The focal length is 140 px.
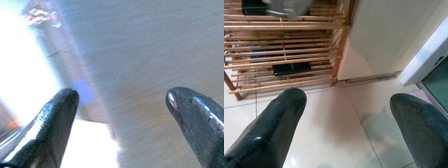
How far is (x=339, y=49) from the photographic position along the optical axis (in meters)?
0.737

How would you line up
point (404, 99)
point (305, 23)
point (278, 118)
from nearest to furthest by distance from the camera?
1. point (278, 118)
2. point (404, 99)
3. point (305, 23)

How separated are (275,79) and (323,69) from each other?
31.0 centimetres

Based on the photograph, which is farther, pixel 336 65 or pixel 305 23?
pixel 336 65

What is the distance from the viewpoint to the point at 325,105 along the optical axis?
33.84 inches

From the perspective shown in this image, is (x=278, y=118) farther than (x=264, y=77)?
No

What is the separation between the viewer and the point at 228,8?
21.61 inches

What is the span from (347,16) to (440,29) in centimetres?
55.7

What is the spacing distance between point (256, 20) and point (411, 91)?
3.432 ft

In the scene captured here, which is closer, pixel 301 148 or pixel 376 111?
pixel 301 148

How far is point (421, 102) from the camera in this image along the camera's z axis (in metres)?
0.076

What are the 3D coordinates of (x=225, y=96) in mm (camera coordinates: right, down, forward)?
(-623, 72, 785)

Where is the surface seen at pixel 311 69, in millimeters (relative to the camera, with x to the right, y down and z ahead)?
(-167, -90, 935)

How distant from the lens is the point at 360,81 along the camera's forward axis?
1.022m

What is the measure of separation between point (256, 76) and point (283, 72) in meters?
0.191

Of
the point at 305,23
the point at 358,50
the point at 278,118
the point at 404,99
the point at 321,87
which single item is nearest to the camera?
the point at 278,118

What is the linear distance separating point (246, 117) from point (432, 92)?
125.0 centimetres

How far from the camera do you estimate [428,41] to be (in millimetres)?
843

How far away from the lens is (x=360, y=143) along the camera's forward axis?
77.1 centimetres

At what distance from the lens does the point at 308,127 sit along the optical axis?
2.511 feet

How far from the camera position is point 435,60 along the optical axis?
3.010 ft

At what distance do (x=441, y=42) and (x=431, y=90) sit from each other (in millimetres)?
418

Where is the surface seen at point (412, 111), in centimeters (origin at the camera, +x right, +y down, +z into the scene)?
(4.0, 1.5, 7.6)
